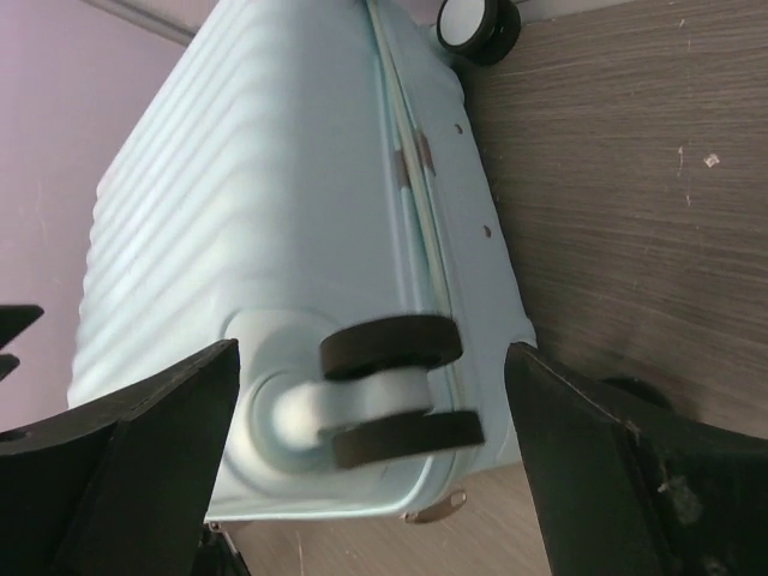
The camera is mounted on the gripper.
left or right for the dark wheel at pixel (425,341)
Right.
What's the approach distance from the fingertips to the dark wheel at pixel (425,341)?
Approximately 0.5 inches.
